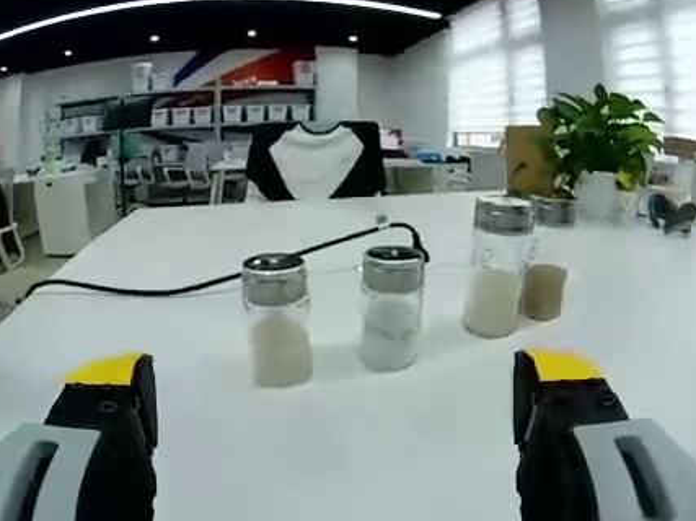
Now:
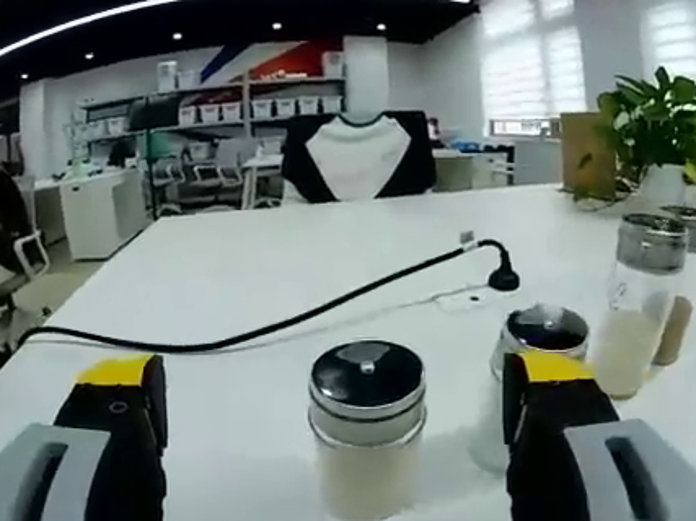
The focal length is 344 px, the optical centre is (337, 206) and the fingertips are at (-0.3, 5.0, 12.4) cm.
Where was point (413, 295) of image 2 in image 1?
[338, 264]
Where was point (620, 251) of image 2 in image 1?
[482, 219]
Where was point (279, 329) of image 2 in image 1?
[225, 281]
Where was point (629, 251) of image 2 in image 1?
[483, 219]
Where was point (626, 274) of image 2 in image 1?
[489, 239]
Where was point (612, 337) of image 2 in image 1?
[485, 291]
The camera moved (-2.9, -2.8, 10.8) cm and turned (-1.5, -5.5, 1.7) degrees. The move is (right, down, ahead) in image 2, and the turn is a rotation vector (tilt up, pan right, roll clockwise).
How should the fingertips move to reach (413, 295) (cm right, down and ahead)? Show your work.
In image 1: (338, 264)
Lens distortion: small
Without the rotation = (338, 264) rotated by (1.5, 5.5, -1.7) degrees = (373, 254)
Disparity in y = 254 - 295 = -41 px
Pixels from centre = 254 - 206 = 48 px
Depth = (focal length * move down - pixels from centre * move ahead) / disparity = (344 * (-2.8) - 48 * 10.8) / (-41) = (-963.2 - 518.4) / (-41) = -1481.6 / (-41) = 36.1 cm
Right of the camera ≈ 8.3 cm
Down from the camera ≈ 9.7 cm
Offset = (right, down, depth) - fingertips = (8.3, 9.7, 36.1) - (-0.3, 5.0, 12.4) = (8.6, 4.7, 23.7) cm
Would closing now pinch that exact spot? no
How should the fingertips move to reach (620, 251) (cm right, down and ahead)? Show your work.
In image 1: (482, 219)
Lens distortion: too large to triangulate
Estimated depth ≈ 15.8 cm
Right of the camera ≈ 17.6 cm
Down from the camera ≈ 2.8 cm
Offset = (right, down, depth) - fingertips = (17.6, 2.8, 15.8) - (-0.3, 5.0, 12.4) = (17.9, -2.2, 3.4) cm
Would closing now pinch that exact spot? no
